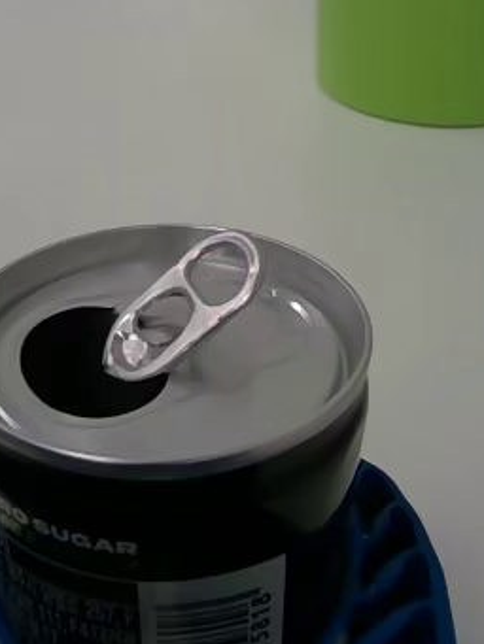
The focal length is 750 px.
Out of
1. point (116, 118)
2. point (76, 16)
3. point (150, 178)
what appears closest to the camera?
point (150, 178)

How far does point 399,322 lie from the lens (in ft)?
0.932

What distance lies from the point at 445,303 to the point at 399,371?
4.2 cm

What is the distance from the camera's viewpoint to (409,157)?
0.378 metres

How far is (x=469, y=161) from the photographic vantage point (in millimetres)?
372

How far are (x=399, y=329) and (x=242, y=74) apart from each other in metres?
0.254

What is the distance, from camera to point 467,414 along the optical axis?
0.250m

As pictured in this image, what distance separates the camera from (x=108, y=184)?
370mm

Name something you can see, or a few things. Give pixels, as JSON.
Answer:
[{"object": "can", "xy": [165, 410]}]

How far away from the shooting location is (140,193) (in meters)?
0.361

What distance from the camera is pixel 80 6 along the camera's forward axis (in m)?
0.602

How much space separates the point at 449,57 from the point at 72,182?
203 millimetres

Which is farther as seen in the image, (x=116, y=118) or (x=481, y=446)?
(x=116, y=118)

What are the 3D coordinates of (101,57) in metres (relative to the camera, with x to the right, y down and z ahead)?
(-0.100, -0.189, 0.507)

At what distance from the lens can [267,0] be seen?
1.925 feet

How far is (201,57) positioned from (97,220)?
0.207 m

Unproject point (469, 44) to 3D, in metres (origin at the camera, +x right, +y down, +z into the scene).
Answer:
(0.114, -0.140, 0.371)

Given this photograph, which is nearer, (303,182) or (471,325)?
(471,325)
